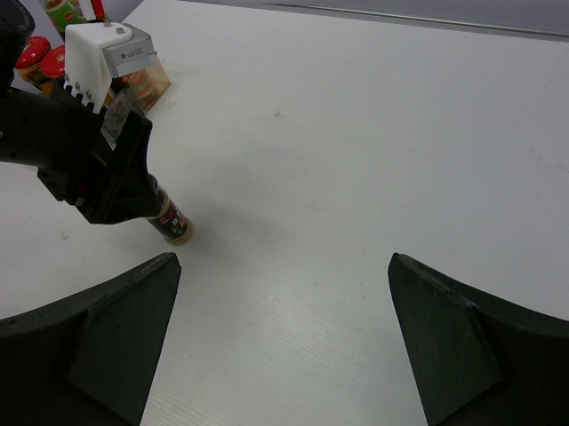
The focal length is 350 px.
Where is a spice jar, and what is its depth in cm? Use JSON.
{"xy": [38, 46], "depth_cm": 49.8}
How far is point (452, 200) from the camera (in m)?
0.411
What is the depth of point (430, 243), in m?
0.389
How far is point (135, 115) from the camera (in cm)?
27.8
